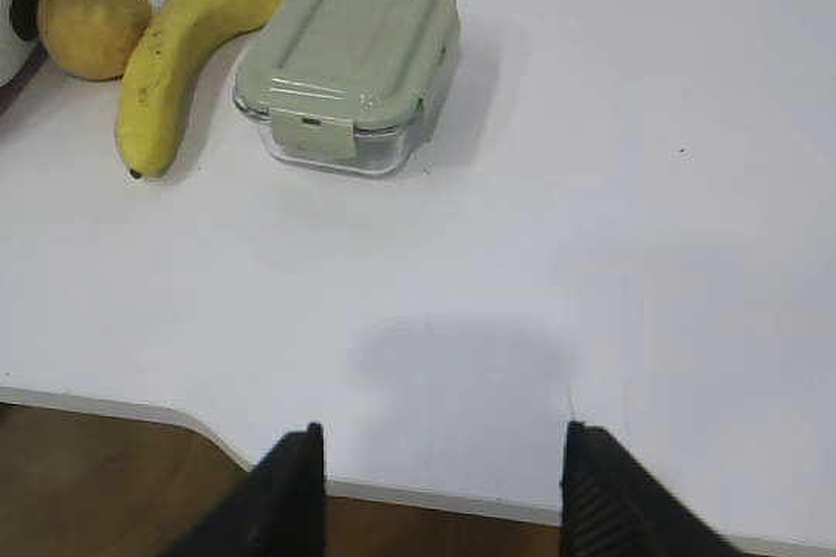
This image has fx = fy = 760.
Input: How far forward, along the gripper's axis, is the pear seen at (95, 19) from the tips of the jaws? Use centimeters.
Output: 39.1
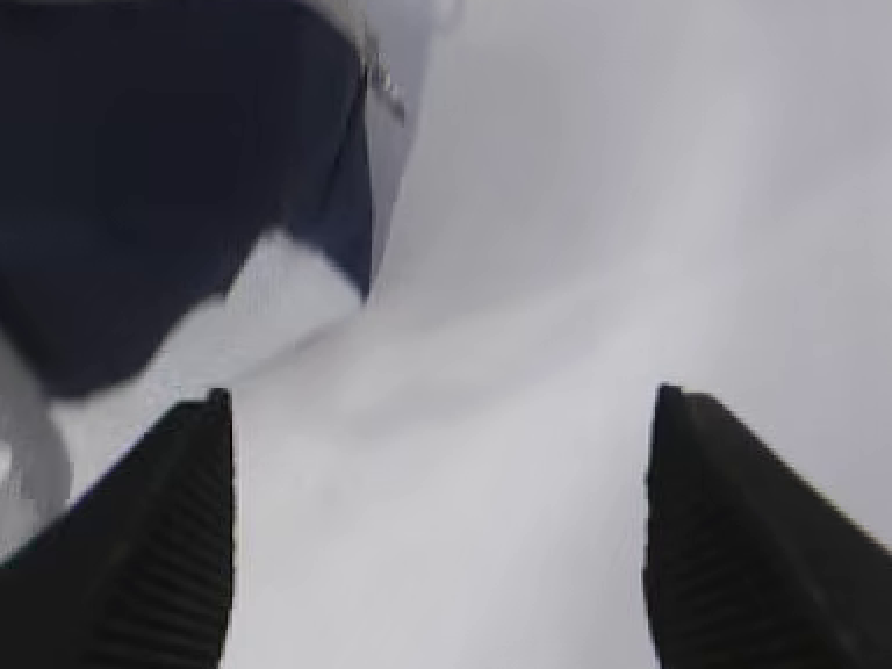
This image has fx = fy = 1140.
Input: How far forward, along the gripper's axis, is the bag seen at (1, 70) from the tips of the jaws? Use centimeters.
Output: 6.7
